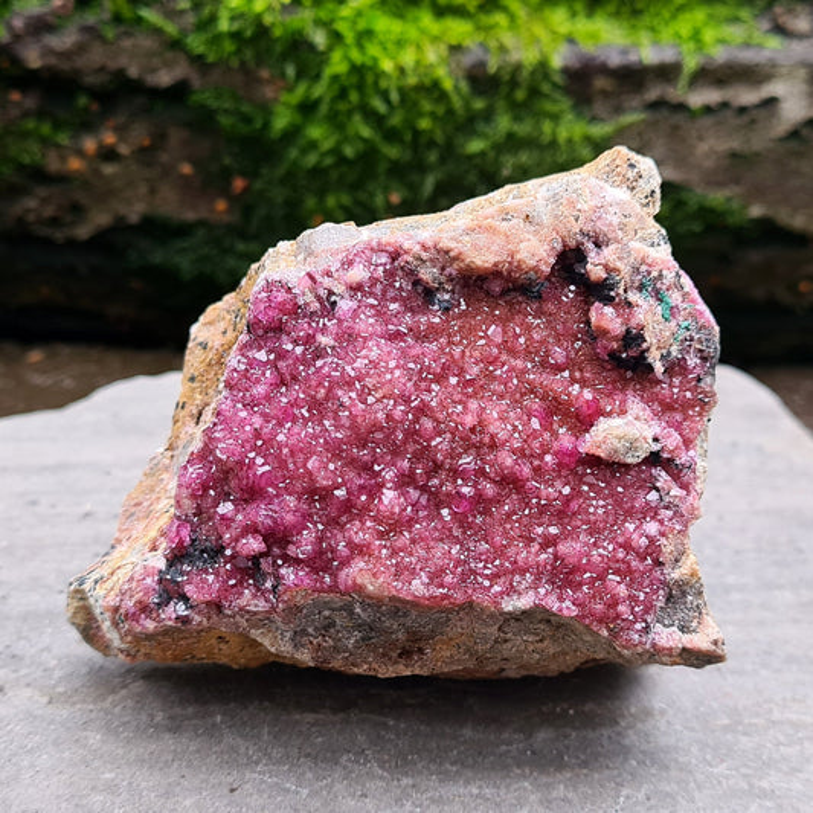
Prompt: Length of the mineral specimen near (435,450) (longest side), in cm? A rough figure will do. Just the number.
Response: 9

